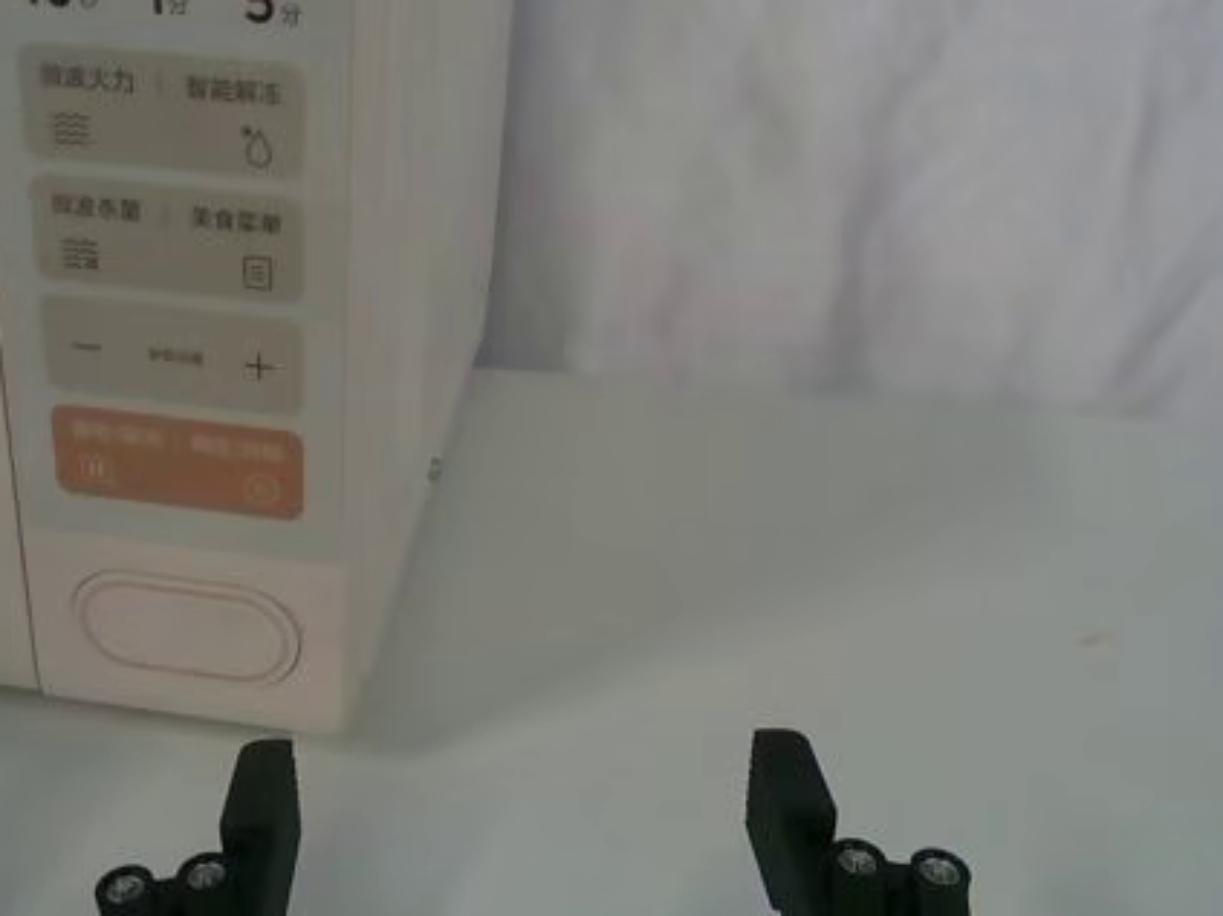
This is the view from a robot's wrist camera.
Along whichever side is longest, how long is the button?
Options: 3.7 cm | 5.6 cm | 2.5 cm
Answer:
5.6 cm
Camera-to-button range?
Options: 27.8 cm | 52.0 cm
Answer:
27.8 cm
